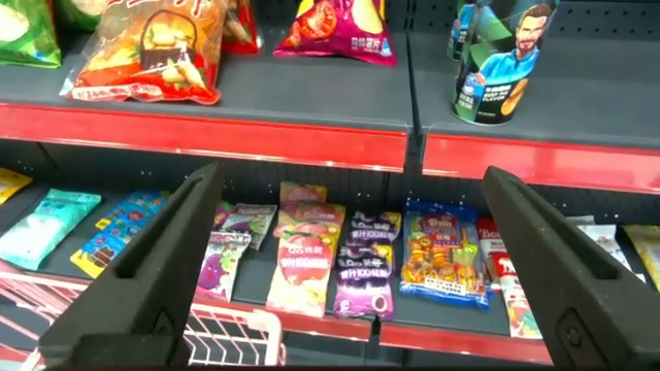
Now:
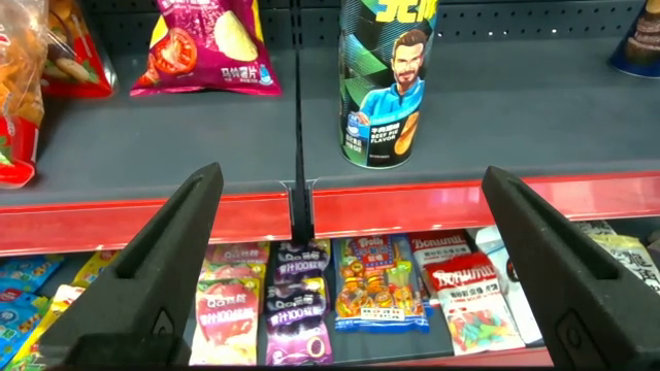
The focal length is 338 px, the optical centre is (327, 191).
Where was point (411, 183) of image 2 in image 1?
[512, 139]
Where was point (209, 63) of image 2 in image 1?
[344, 32]
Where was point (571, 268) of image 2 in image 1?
on the gripper
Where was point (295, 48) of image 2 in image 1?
[405, 32]
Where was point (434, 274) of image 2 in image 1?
[500, 260]
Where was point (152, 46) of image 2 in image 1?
[298, 16]
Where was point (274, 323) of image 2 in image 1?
[344, 277]
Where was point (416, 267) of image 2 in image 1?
[481, 253]
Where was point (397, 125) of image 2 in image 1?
[508, 86]
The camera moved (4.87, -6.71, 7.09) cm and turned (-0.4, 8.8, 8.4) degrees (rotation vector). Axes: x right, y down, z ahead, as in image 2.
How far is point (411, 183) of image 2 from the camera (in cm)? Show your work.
Match in image 1: (512, 139)
Lens distortion: small
With the camera's turn undone = (512, 139) rotated by (0.4, -8.8, -8.4) degrees = (441, 119)
Shift in y = 119 − 183 = -64 px
Pixels from centre = 119 − 191 = -72 px
Depth = (focal length × move down − pixels from centre × move ahead) / shift = (338 × (-6.71) − (-72) × 7.09) / (-64) = (-2267.98 − (-510.48)) / (-64) = -1757.5 / (-64) = 27.5 cm
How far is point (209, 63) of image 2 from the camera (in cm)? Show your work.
Match in image 1: (344, 32)
Lens distortion: small
With the camera's turn undone = (344, 32) rotated by (0.4, -8.8, -8.4) degrees = (268, 31)
Shift in x = 268 − 209 = 59 px
Pixels from centre = 268 − 327 = -59 px
Depth = (focal length × move right − pixels from centre × move ahead) / shift = (338 × 4.87 − (-59) × 7.09) / 59 = (1646.06 − (-418.31)) / 59 = 2064.37 / 59 = 35.0 cm
